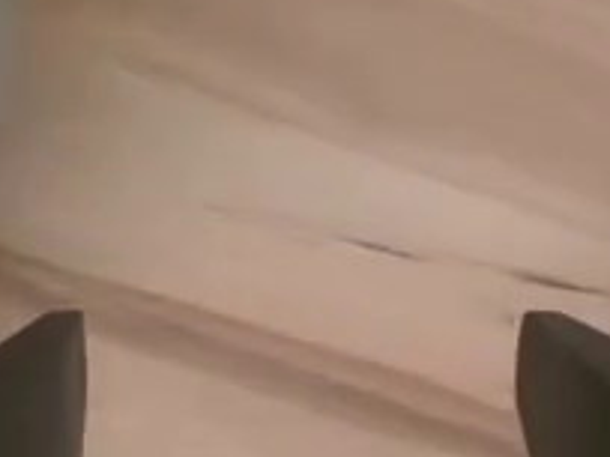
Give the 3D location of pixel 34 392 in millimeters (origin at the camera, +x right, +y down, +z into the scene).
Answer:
(-23, 14, 81)

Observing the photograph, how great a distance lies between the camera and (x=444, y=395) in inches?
7.93

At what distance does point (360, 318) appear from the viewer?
197 millimetres

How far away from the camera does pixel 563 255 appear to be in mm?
189

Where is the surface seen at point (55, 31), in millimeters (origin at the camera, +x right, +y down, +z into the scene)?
(-48, -38, 180)

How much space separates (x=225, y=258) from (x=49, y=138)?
0.042 meters

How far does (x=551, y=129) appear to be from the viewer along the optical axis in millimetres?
181

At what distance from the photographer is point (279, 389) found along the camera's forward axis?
204 millimetres

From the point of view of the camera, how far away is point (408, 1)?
0.571 feet

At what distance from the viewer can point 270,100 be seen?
0.597 ft

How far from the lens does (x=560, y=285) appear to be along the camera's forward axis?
0.191 meters

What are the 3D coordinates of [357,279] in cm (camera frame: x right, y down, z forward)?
(1.0, 1.0, 19.4)

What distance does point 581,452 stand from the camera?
0.095 meters

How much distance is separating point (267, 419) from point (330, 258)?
39 mm

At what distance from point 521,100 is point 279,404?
7.9cm

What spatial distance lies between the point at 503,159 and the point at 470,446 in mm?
62

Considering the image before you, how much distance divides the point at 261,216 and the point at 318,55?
3.4cm
